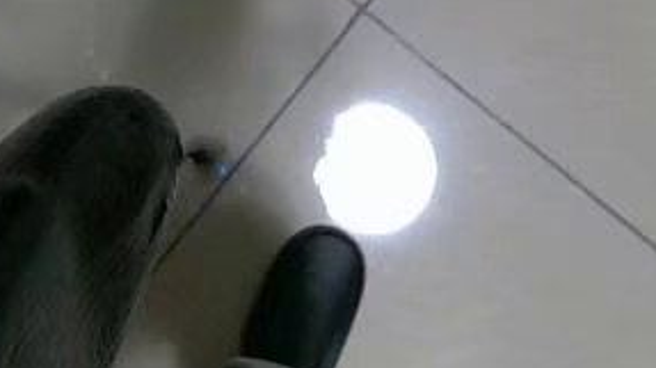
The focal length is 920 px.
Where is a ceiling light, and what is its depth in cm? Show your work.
Location: (378, 168)
Opposite edges: (350, 232), (403, 113)
Size in pixels = √((403 − 350)² + (232 − 113)²) = 130 px
Physical size ≈ 9.4 cm
Depth = focal length × physical size / size in pixels = 920 × 9.4 / 130 = 66.5 cm
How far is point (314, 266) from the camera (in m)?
0.657
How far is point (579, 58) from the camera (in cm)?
64.6
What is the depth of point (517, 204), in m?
0.686
